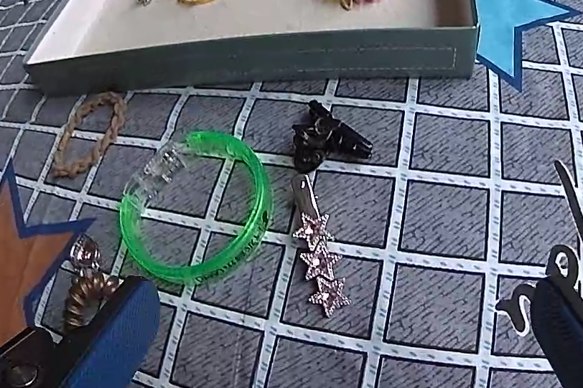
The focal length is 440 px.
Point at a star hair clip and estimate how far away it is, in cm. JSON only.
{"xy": [329, 294], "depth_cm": 17.3}
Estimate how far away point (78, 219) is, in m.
0.210
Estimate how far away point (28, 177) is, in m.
0.232
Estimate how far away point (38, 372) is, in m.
0.060
